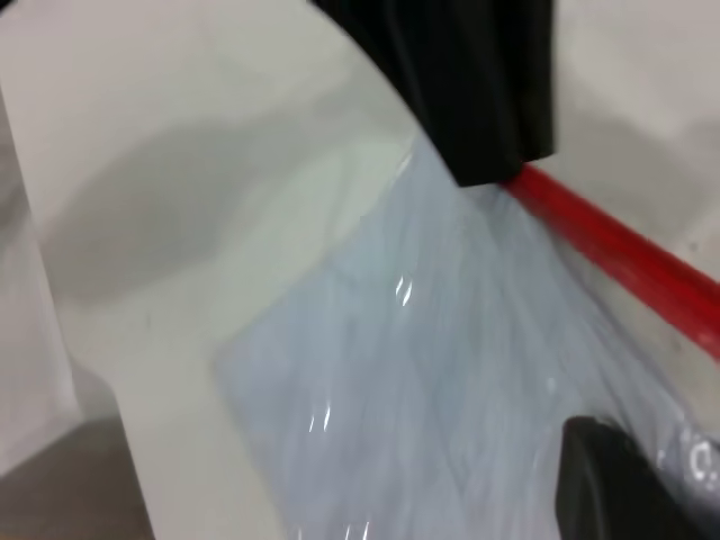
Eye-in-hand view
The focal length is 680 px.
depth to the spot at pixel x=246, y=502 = 36.7 cm
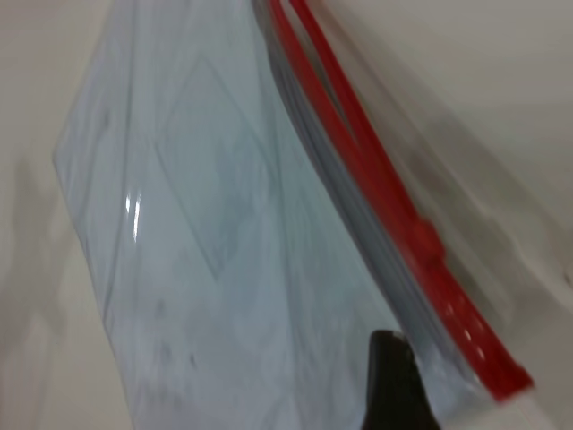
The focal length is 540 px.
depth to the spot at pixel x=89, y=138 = 37.5 cm
